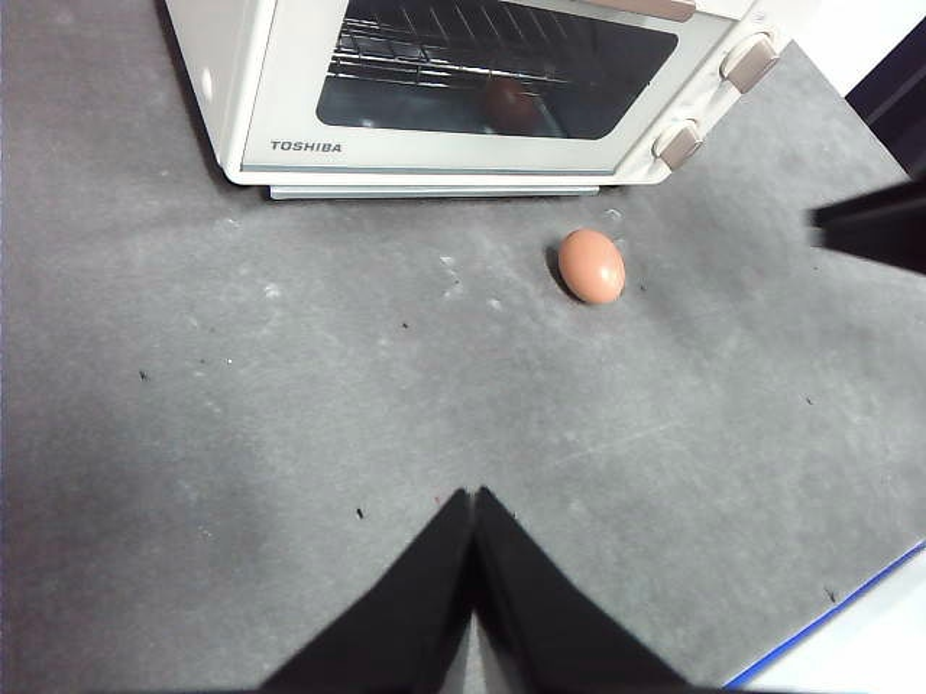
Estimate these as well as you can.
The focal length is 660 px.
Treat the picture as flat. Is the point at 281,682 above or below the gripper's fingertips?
Below

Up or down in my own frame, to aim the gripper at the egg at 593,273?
Down

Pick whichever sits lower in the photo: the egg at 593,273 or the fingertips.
The fingertips

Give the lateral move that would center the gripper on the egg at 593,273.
Right 0.084 metres

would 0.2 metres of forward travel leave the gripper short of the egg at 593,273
Yes

